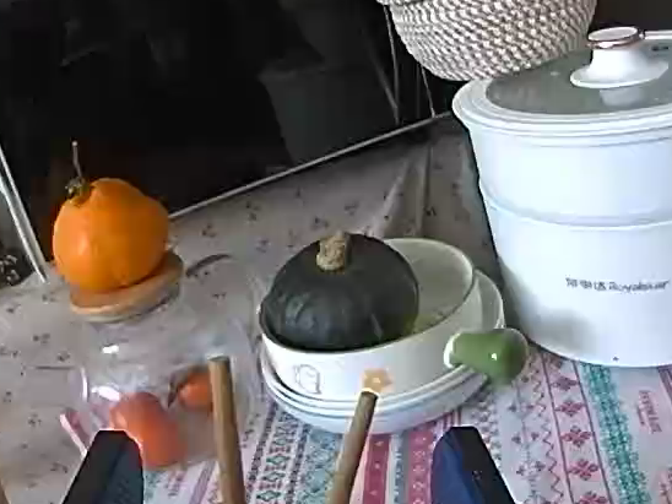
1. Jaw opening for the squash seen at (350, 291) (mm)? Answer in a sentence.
The width across the squash seen at (350, 291) works out to 98 mm.
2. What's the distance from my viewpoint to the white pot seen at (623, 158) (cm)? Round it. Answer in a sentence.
In camera coordinates, the white pot seen at (623, 158) has a depth of 39 cm.
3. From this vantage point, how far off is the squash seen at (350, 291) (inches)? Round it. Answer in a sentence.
The squash seen at (350, 291) sits 19 in from the camera.
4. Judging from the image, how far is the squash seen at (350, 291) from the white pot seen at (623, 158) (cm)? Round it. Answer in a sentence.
In the real scene, the squash seen at (350, 291) and the white pot seen at (623, 158) are separated by 19 cm, point to point.
